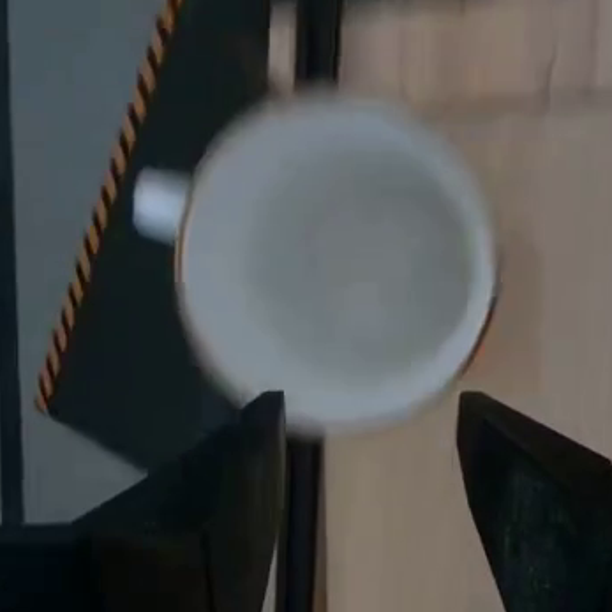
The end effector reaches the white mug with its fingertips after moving 2.0cm left, 0.7cm up and 5.4cm forward.
